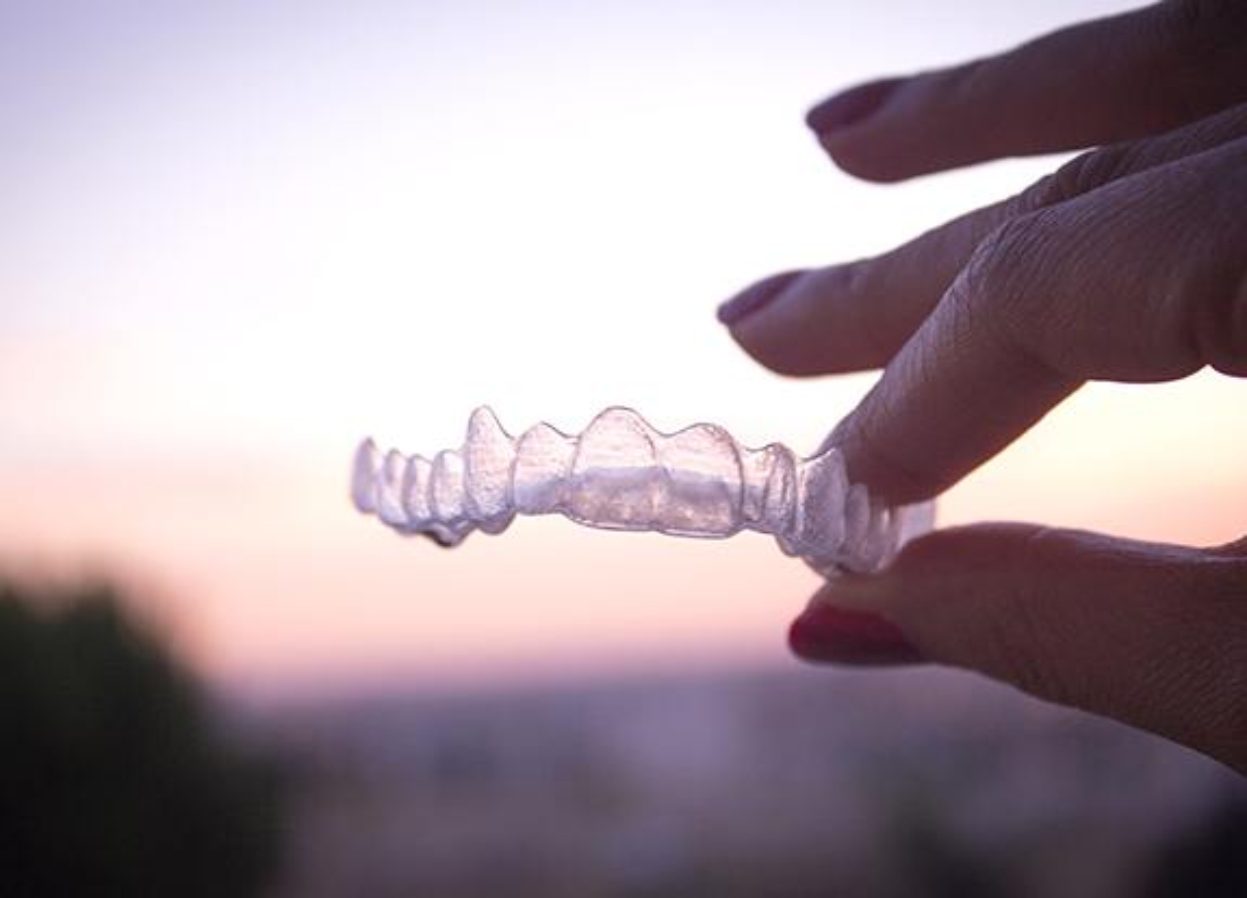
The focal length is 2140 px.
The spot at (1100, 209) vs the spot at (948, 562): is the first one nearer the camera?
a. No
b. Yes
b
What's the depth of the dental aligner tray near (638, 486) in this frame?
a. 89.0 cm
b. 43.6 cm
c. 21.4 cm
c
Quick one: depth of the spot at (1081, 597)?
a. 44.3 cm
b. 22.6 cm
b
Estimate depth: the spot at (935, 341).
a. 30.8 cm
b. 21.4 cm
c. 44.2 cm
b
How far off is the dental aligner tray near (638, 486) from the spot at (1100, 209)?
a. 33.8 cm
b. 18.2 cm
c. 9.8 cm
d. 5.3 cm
d
